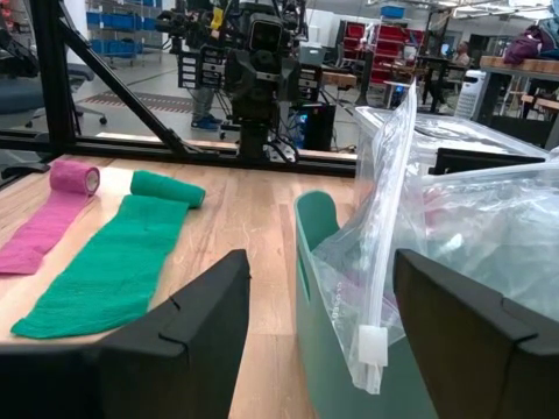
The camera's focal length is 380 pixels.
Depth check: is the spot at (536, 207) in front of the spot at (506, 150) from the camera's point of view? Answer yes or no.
yes
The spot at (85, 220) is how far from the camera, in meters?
0.487 m
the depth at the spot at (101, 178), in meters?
0.630 m
